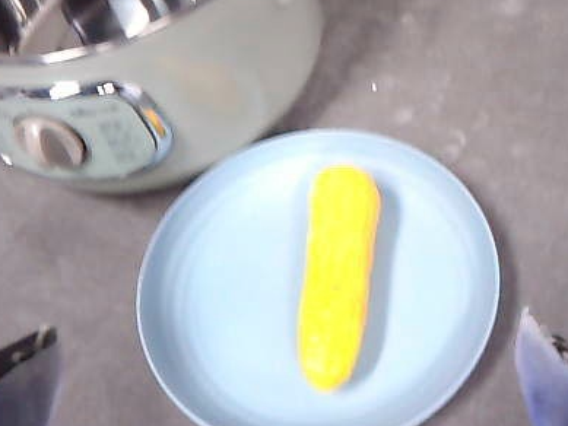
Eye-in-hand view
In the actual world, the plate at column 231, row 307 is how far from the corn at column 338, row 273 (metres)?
0.072
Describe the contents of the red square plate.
The plate is round and light blue, not red and square; it holds one yellow item.
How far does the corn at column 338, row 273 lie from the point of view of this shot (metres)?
0.346
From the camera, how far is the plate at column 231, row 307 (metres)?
0.380
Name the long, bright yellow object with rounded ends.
Looks like corn
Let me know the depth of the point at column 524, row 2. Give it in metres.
0.477
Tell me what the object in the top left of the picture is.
It is a pale green cooking appliance with a control knob on its front.
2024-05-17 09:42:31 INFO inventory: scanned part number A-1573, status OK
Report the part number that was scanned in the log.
A-1573
